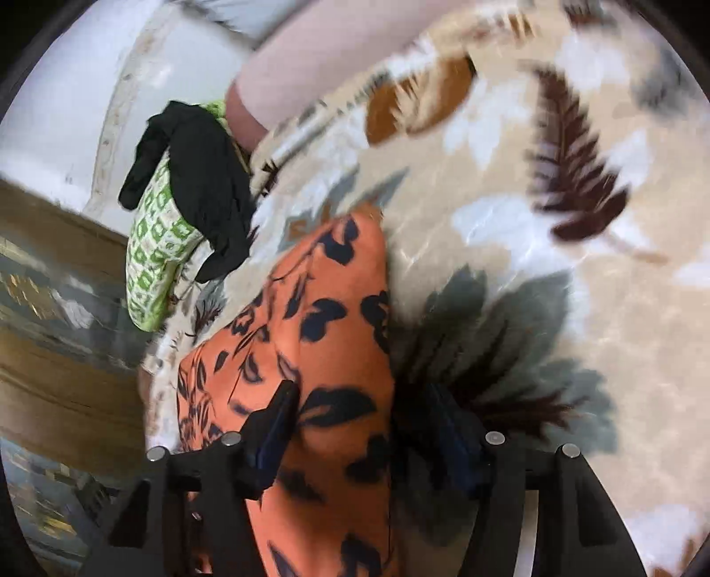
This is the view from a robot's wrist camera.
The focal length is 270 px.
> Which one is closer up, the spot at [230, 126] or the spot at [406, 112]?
The spot at [406, 112].
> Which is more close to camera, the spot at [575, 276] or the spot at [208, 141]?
The spot at [575, 276].
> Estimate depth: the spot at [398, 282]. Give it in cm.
About 15.8 centimetres.
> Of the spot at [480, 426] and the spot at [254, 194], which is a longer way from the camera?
The spot at [254, 194].
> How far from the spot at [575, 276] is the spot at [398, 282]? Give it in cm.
About 9.8 centimetres.
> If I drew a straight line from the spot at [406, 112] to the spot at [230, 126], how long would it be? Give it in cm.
About 38.5 centimetres.
